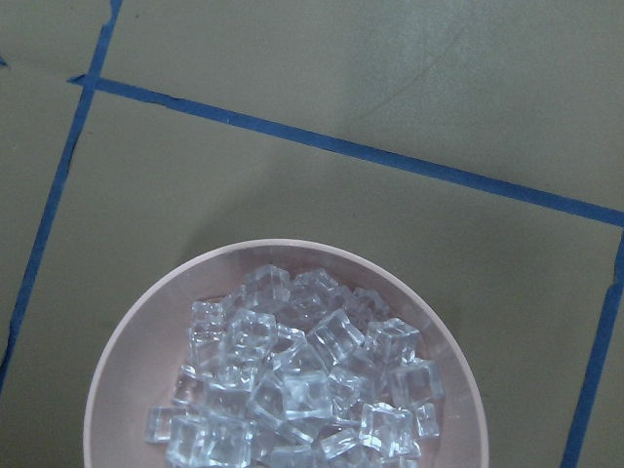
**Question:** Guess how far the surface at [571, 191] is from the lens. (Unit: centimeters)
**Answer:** The surface at [571, 191] sits about 31.0 centimeters away.

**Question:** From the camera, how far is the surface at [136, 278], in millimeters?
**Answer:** Somewhere near 337 millimeters.

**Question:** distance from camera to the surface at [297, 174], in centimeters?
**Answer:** It's roughly 32.9 centimeters from the lens.

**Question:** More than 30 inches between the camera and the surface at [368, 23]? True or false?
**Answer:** false

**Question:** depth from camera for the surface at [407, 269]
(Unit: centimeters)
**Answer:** It's about 31.7 centimeters away.

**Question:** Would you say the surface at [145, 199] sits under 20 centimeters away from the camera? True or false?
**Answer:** false

